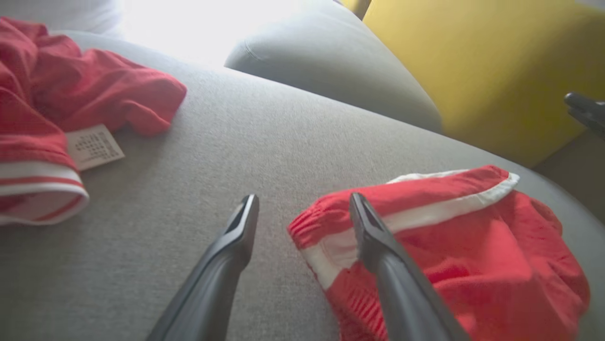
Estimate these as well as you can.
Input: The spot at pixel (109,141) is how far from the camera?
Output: Roughly 141 mm from the viewpoint.
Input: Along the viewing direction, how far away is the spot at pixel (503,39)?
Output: I'd say 541 mm.
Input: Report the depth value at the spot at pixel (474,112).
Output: The spot at pixel (474,112) sits about 583 mm away.
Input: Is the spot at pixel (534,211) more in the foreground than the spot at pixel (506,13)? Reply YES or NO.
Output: YES.
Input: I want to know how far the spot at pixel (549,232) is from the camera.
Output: Somewhere near 210 mm.
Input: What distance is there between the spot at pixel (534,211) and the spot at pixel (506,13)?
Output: Somewhere around 624 mm.
